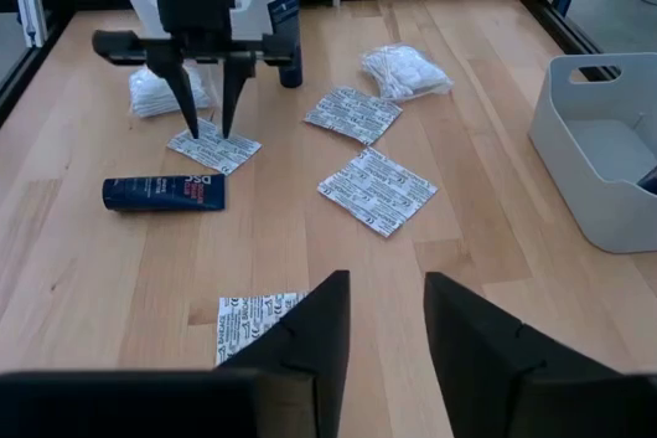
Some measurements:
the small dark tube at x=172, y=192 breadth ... 3.2 centimetres
